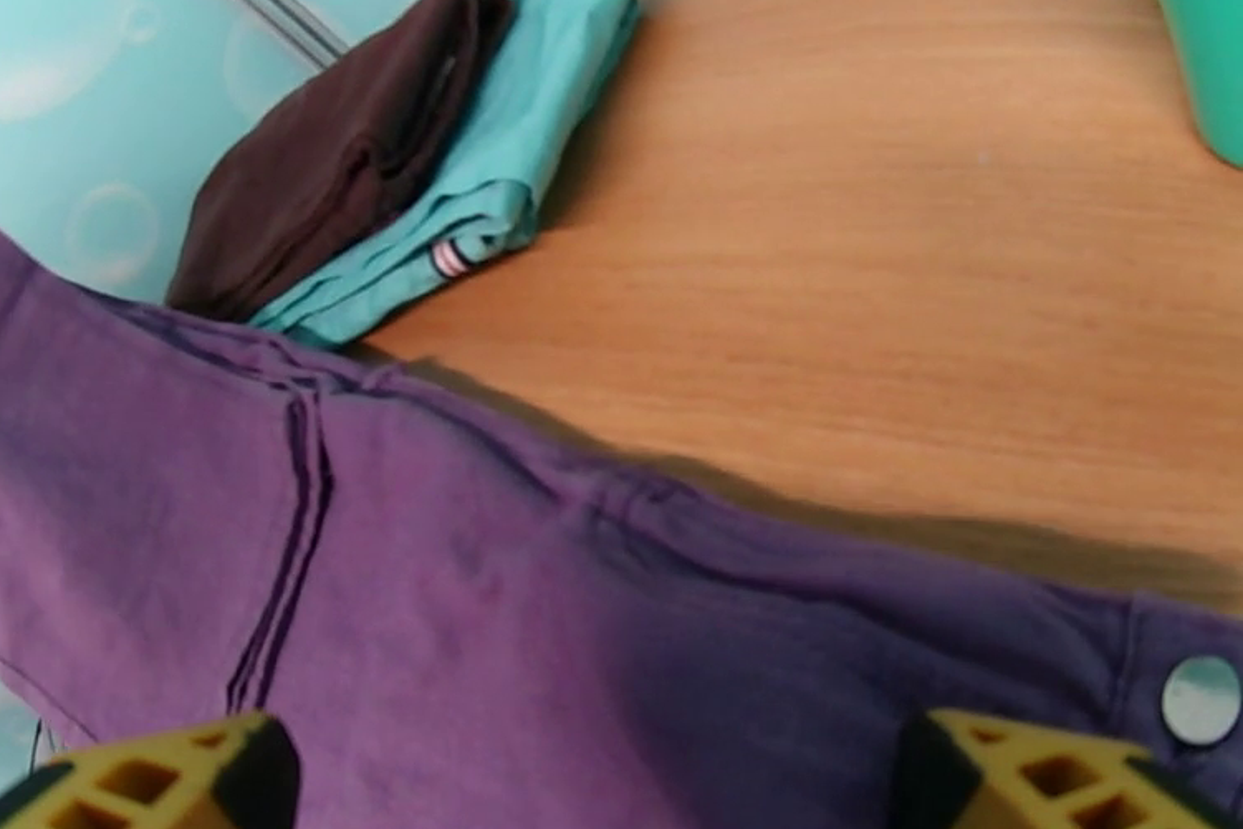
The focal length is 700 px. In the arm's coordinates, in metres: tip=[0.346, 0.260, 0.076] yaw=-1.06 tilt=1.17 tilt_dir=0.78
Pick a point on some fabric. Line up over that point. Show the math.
Fabric: pixel (581, 644)
Spot straight below the gripper: (742, 782)
Offset right in the image: about -0.035 m
Offset up in the image: about 0.036 m
Image right, in the arm's axes = (cos(yaw), sin(yaw)) = (cos(-1.06), sin(-1.06)) = (0.489, -0.872)
Image up, in the arm's axes = (-sin(yaw), cos(yaw)) = (0.872, 0.489)
Move = offset right * image right + offset up * image up = -0.035 * (0.489, -0.872) + 0.036 * (0.872, 0.489) = (0.014, 0.048) m
Goal = tip + move = (0.346, 0.260) + (0.014, 0.048) = (0.360, 0.308) m
Length of the move = sqrt(0.014^2 + 0.048^2) = 0.050 m
Lined up already (within 0.02 m)? 0.050 >= 0.02, so no
